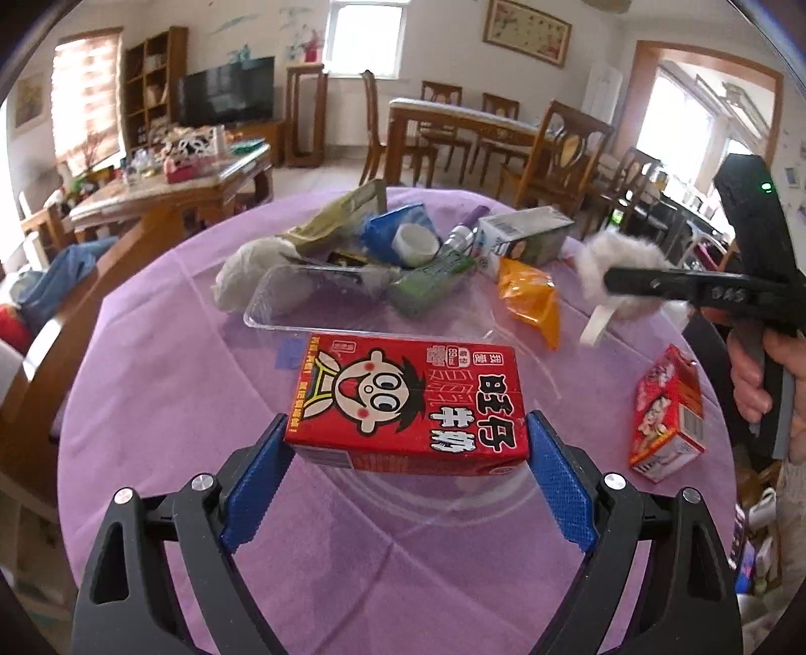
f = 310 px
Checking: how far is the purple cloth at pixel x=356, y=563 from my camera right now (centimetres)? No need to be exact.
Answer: about 11 cm
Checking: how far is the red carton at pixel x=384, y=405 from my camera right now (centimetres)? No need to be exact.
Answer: about 11 cm
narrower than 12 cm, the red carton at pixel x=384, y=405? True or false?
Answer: true
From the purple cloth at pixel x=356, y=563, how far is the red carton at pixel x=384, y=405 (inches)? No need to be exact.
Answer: about 3 in
